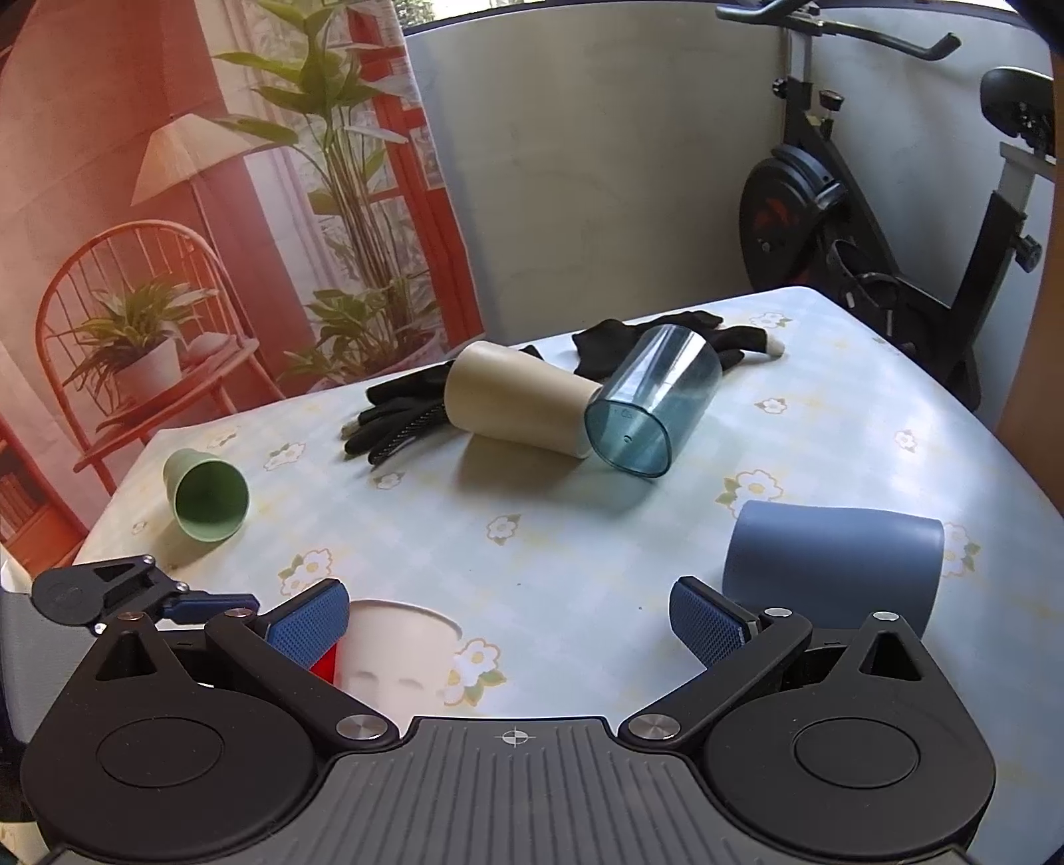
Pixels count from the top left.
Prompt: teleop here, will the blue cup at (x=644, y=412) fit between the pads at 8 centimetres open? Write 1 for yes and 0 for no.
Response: 1

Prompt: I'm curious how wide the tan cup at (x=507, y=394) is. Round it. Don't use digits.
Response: Six centimetres.

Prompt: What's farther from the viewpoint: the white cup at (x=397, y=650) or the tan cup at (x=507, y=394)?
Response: The tan cup.

